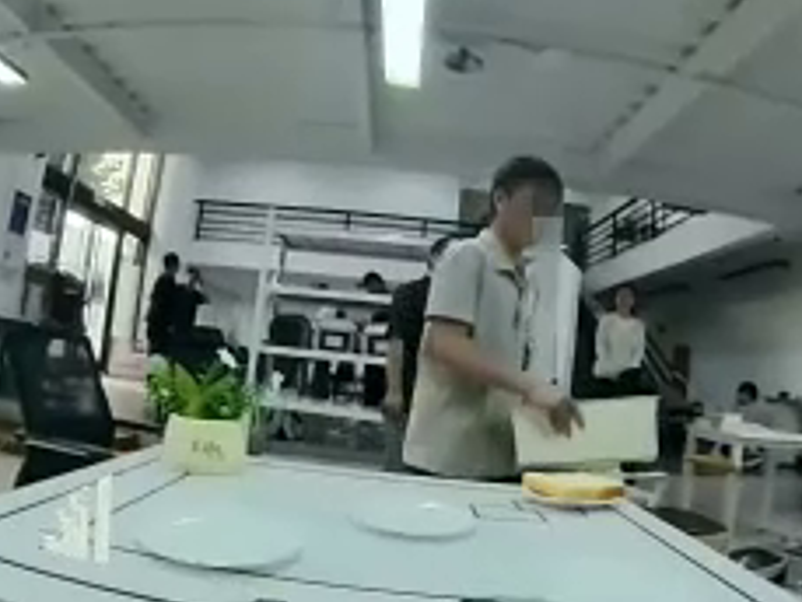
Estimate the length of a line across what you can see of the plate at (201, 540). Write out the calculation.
True size: about 14.7 cm
Opposite edges: (138, 540), (299, 540)
Size in the image = 299 - 138 = 161 px
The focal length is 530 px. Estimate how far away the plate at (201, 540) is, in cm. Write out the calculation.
Depth = focal length * true size / size in the image = 530 * 14.7 / 161 = 48.4 cm
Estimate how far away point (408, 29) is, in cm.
221.2
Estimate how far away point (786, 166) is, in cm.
344.1
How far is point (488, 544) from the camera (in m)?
0.54
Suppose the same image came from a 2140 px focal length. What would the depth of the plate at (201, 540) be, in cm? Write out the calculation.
Depth = focal length * true size / size in the image = 2140 * 14.7 / 161 = 195.4 cm
